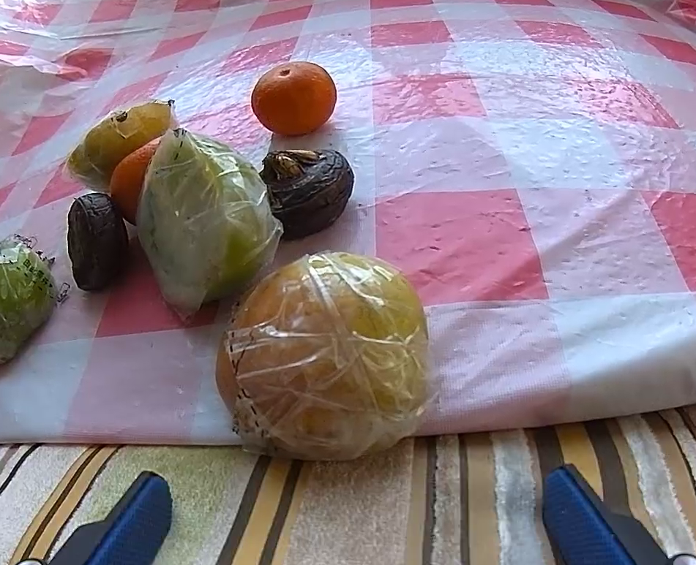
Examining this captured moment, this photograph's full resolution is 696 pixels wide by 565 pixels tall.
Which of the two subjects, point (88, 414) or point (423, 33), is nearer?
point (88, 414)

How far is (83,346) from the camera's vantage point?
0.159 meters

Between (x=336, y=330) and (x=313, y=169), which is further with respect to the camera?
(x=313, y=169)

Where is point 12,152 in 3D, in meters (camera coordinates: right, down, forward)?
(-0.324, -0.141, 0.338)

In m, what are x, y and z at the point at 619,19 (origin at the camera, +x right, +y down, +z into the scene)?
(0.243, -0.256, 0.309)

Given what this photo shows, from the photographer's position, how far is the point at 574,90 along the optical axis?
218mm

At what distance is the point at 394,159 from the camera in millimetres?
193

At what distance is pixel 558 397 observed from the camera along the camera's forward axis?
115mm

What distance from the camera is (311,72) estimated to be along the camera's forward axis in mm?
199

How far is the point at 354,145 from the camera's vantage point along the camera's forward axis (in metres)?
0.206

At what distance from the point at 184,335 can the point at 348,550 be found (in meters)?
0.096

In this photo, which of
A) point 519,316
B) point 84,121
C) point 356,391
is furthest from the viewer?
point 84,121

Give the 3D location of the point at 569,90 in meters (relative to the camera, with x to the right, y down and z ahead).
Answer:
(0.122, -0.114, 0.218)

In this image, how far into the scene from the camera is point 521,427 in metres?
0.117

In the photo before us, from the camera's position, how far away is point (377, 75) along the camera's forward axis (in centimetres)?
25.2

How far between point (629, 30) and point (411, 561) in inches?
16.52

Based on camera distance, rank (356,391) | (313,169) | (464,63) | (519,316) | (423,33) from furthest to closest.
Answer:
1. (423,33)
2. (464,63)
3. (313,169)
4. (519,316)
5. (356,391)

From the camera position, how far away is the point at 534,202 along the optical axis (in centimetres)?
16.3

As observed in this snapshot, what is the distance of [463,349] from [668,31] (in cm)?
41.0

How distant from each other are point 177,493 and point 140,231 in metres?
0.101

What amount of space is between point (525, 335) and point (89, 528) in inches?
5.01

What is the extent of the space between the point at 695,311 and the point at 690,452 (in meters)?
0.048

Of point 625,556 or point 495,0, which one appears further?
point 495,0
